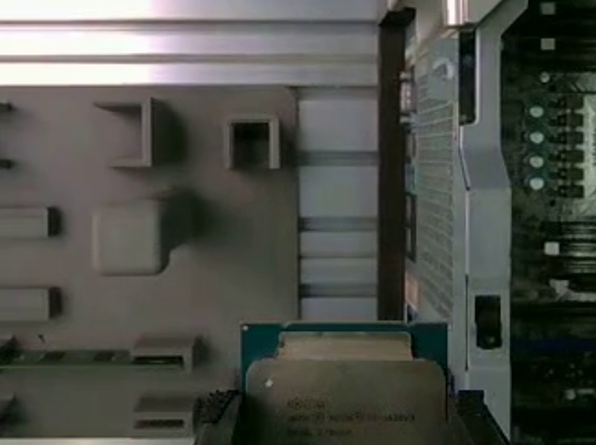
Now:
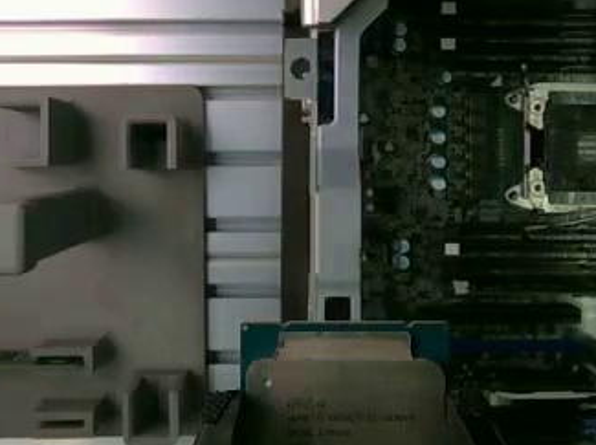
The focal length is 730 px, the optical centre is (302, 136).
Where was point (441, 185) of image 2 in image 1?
[538, 185]
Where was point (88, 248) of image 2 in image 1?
[188, 248]
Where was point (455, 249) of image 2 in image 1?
[555, 249]
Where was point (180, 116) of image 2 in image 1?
[281, 116]
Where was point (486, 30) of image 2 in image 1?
[583, 30]
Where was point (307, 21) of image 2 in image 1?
[450, 21]
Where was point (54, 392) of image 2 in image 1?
[148, 392]
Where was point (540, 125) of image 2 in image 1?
out of view
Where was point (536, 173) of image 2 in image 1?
out of view
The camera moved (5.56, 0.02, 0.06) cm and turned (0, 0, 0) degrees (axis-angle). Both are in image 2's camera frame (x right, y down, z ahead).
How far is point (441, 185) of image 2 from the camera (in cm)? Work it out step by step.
Same point in image 1: (538, 185)
Lens distortion: small
Without the rotation = (538, 185) rotated by (0, 0, 0) degrees = (538, 185)
Parallax in x = 538 − 441 = 97 px
Pixels from centre = 538 − 302 = 236 px
Depth = (focal length × move right − pixels from centre × move ahead) ÷ parallax = (730 × 5.56 − 236 × 0.06) ÷ 97 = (4058.8 − 14.16) ÷ 97 = 4044.64 ÷ 97 = 41.7 cm
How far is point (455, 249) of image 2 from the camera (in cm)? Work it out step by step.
Same point in image 1: (555, 249)
Lens distortion: small
Without the rotation = (555, 249) rotated by (0, 0, 0) degrees = (555, 249)
Parallax in x = 555 − 455 = 100 px
Pixels from centre = 555 − 302 = 253 px
Depth = (focal length × move right − pixels from centre × move ahead) ÷ parallax = (730 × 5.56 − 253 × 0.06) ÷ 100 = (4058.8 − 15.18) ÷ 100 = 4043.62 ÷ 100 = 40.4 cm
